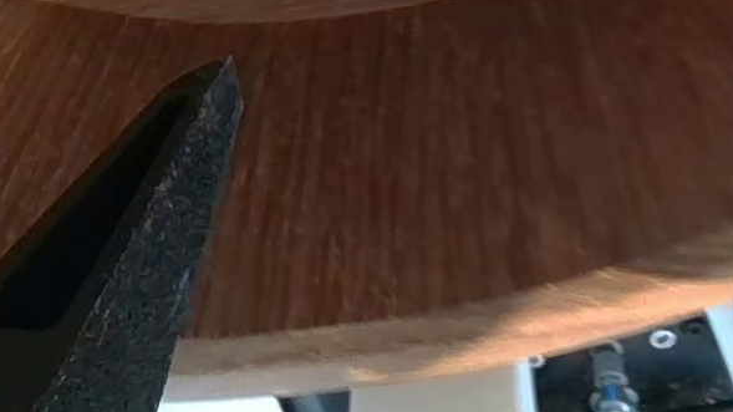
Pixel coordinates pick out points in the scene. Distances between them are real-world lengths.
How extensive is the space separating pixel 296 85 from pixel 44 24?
7.0 centimetres

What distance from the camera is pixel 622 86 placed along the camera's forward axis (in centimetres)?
16.7

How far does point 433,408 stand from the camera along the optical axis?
0.675 feet

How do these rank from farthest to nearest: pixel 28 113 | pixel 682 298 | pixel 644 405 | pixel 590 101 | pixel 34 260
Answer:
pixel 644 405 > pixel 28 113 > pixel 590 101 > pixel 682 298 > pixel 34 260

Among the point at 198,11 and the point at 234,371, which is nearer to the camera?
the point at 234,371

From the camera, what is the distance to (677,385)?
327mm

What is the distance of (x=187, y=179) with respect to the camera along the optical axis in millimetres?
104

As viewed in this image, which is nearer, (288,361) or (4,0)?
(288,361)

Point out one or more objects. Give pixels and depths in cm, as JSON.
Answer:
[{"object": "pulled-out drawer", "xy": [464, 166], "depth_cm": 17.6}]

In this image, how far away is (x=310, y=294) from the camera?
16.8cm

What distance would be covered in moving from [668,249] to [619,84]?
4.4cm

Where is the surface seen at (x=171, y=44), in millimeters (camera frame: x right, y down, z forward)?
(-52, -44, 225)

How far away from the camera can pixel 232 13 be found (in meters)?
0.23

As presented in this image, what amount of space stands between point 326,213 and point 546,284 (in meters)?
0.05

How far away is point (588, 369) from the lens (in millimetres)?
318

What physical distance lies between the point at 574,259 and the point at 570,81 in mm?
47

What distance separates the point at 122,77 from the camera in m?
0.22

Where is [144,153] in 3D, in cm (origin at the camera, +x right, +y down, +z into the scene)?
(-2.7, -0.7, 10.4)
